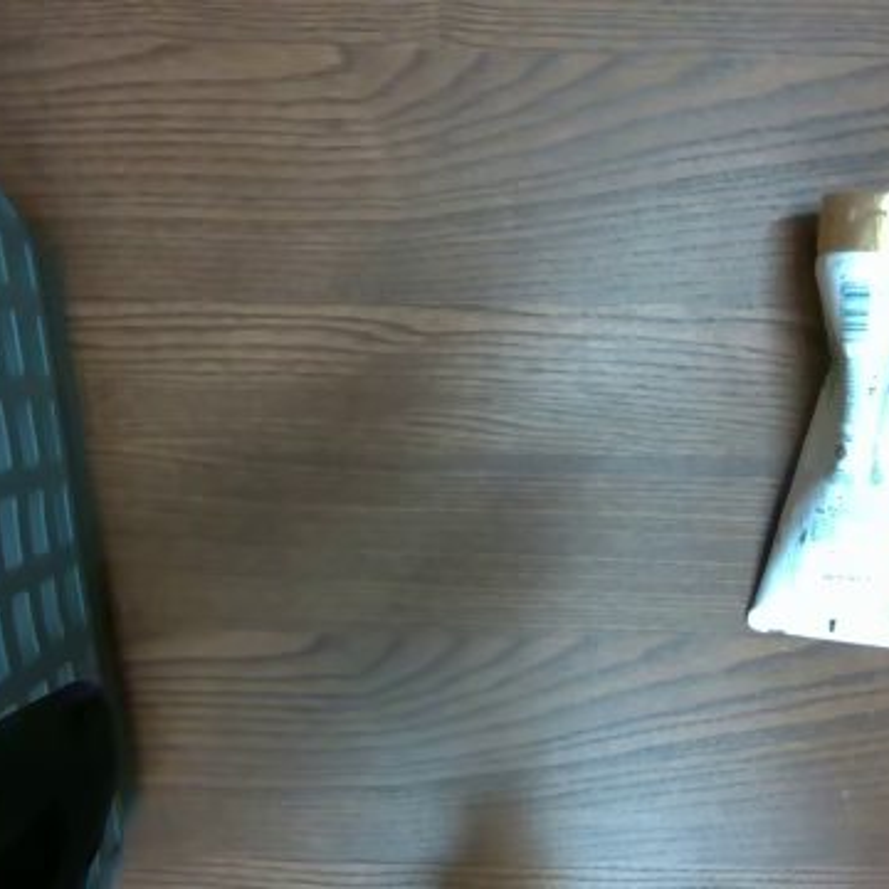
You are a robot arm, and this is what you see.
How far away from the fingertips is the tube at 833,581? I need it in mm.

Approximately 318 millimetres

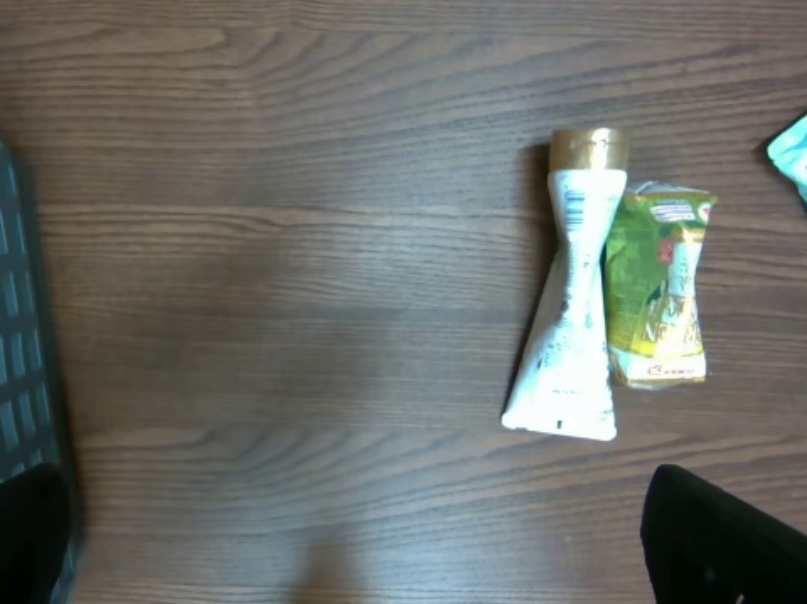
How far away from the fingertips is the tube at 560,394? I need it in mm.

Approximately 318 millimetres

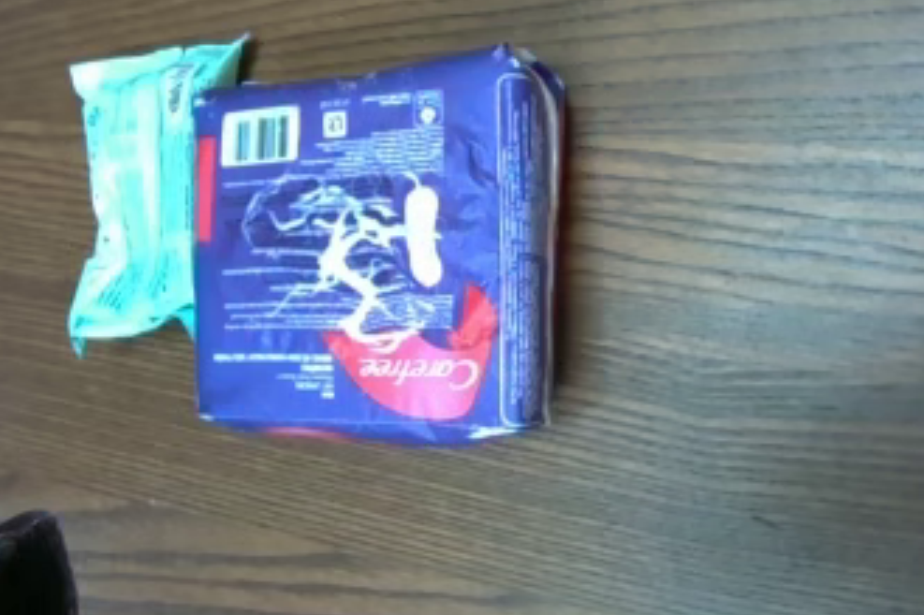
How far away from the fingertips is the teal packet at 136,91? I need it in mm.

Approximately 332 millimetres

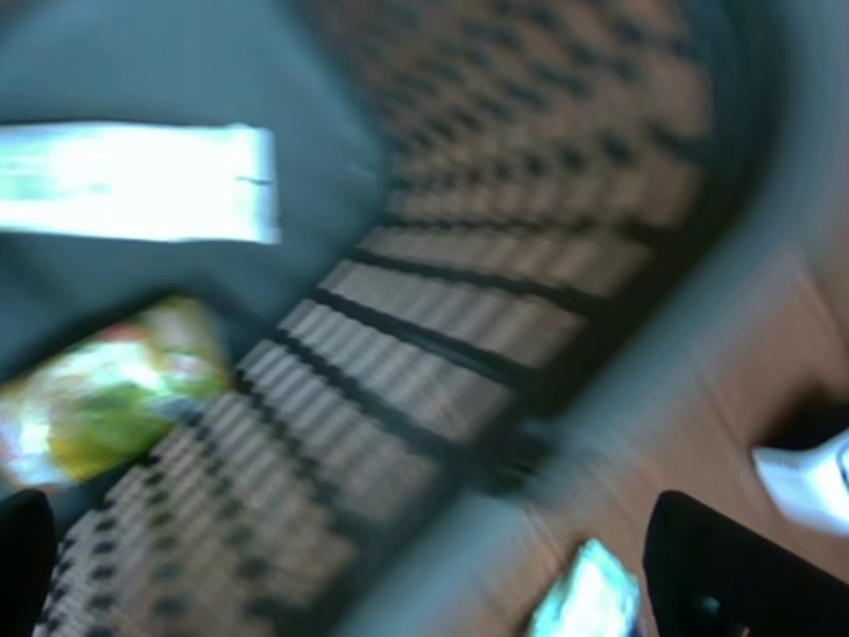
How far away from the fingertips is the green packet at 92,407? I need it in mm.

Approximately 260 millimetres

